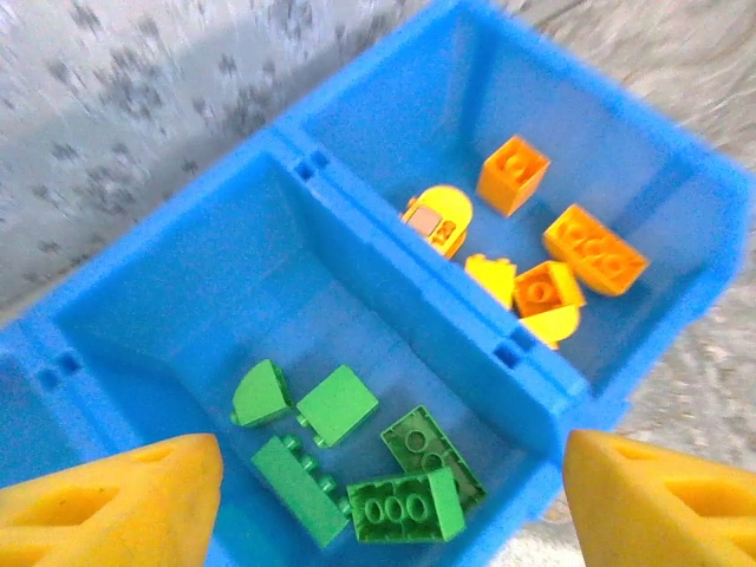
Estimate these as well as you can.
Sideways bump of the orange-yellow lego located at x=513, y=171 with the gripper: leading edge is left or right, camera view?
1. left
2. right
2. right
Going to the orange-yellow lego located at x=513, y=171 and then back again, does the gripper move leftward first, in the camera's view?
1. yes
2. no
2. no
